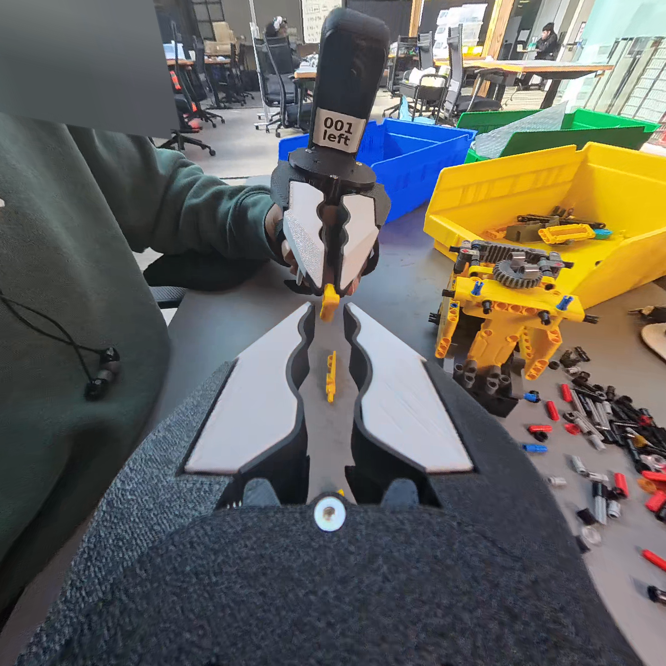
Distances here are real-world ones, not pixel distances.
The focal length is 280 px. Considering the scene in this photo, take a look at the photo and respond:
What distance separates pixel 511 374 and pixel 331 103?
0.803 ft

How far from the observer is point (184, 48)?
3.725 metres

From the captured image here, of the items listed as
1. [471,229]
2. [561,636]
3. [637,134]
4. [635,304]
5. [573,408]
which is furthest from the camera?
[637,134]

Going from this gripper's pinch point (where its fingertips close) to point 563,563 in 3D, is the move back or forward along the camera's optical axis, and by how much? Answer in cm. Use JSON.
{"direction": "back", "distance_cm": 10.4}

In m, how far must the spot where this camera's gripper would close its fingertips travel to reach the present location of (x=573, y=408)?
0.223

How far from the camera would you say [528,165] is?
39.8 centimetres

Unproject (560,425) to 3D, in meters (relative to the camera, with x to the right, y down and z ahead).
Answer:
(0.178, 0.072, 0.218)

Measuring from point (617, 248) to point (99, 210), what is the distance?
0.425 meters

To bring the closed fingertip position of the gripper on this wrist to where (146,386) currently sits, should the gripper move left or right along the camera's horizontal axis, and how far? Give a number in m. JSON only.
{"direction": "left", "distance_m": 0.155}

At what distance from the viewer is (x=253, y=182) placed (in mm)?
637

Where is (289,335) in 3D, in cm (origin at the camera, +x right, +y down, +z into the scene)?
(-1.7, 0.1, 10.8)

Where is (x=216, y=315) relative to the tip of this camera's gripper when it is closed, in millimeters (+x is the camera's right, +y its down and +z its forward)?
(-132, -5, 165)

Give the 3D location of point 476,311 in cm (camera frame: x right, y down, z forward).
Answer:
(9.6, -1.4, 18.7)

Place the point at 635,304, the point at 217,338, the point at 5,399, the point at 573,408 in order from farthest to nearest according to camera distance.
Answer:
1. the point at 635,304
2. the point at 217,338
3. the point at 573,408
4. the point at 5,399

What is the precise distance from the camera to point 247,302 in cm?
33.3

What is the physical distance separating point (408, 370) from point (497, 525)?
4.5 centimetres

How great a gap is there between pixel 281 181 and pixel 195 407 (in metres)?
0.180

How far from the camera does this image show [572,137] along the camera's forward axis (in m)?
0.498

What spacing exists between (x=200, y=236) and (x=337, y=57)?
26.1 centimetres

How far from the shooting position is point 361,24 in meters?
0.171

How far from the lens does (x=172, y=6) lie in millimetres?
4201

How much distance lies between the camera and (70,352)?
0.192 metres

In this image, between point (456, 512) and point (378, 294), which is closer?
point (456, 512)

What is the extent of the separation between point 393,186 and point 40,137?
1.262 feet

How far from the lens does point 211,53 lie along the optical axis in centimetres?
493.6

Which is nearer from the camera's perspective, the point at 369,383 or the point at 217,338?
the point at 369,383

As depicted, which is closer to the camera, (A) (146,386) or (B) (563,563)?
(B) (563,563)
